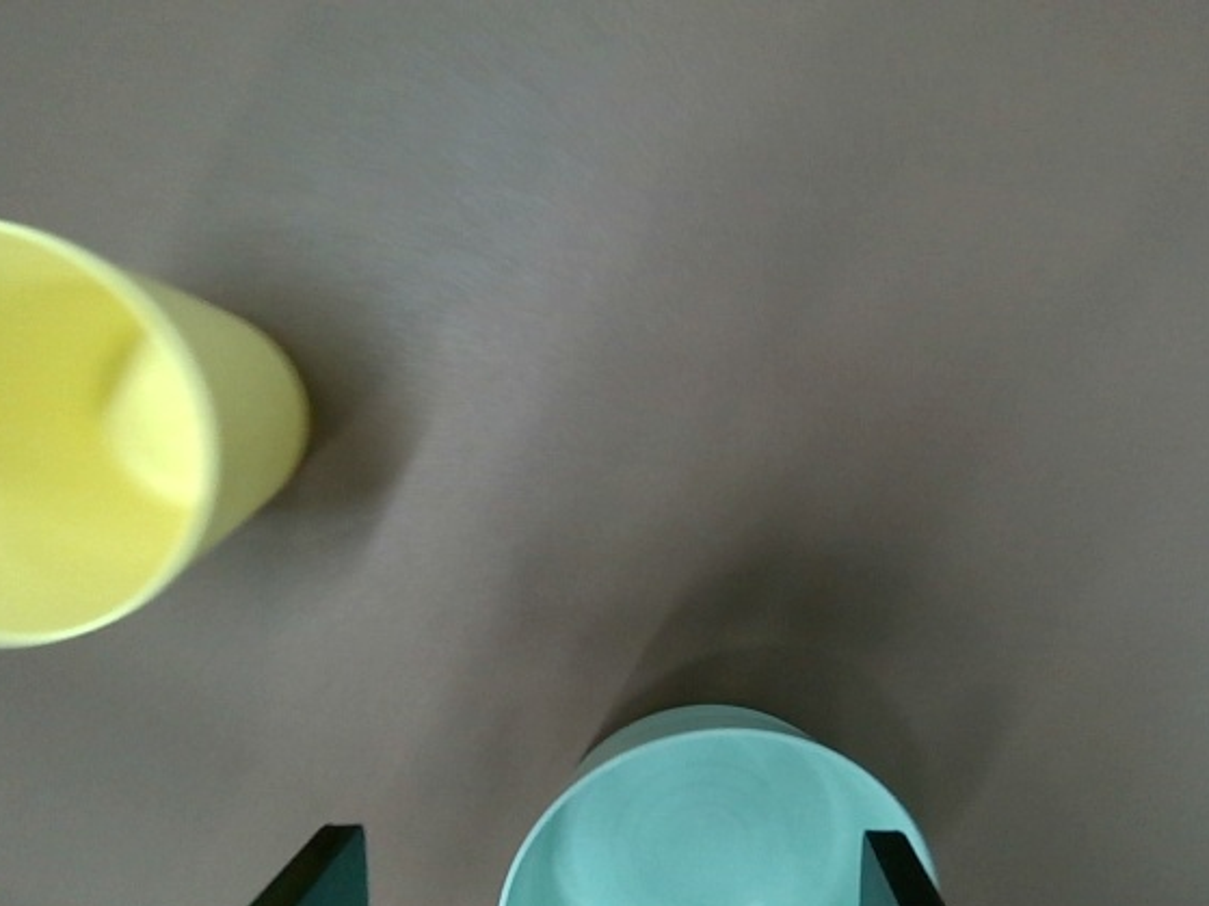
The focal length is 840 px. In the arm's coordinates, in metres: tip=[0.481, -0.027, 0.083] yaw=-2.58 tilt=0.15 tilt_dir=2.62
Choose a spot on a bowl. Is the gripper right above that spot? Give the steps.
Bowl: pixel (697, 887)
Where the gripper would land: (616, 691)
Gap right in the image ≈ 0.023 m
Gap up in the image ≈ -0.062 m
Image right, in the arm's axes = (cos(yaw), sin(yaw)) = (cos(-2.58), sin(-2.58)) = (-0.846, -0.533)
Image up, in the arm's axes = (-sin(yaw), cos(yaw)) = (0.533, -0.846)
Move = gap right × image right + gap up × image up = 0.023 × (-0.846, -0.533) + (-0.062) × (0.533, -0.846) = (-0.053, 0.040) m
Target = tip + move = (0.481, -0.027) + (-0.053, 0.040) = (0.428, 0.013) m
Length of the move = √((-0.053)² + 0.040²) = 0.066 m
Lined up (within 0.02 m)? 0.066 ≥ 0.02, so no
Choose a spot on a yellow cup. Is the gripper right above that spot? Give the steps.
Yellow cup: pixel (91, 433)
Where the gripper would land: (616, 691)
Gap right in the image ≈ -0.125 m
Gap up in the image ≈ 0.077 m
Image right, in the arm's axes = (cos(yaw), sin(yaw)) = (cos(-2.58), sin(-2.58)) = (-0.846, -0.533)
Image up, in the arm's axes = (-sin(yaw), cos(yaw)) = (0.533, -0.846)
Move = gap right × image right + gap up × image up = -0.125 × (-0.846, -0.533) + 0.077 × (0.533, -0.846) = (0.147, 0.001) m
Target = tip + move = (0.481, -0.027) + (0.147, 0.001) = (0.628, -0.026) m
Length of the move = √(0.147² + 0.001²) = 0.147 m
Lined up (within 0.02 m)? 0.147 ≥ 0.02, so no
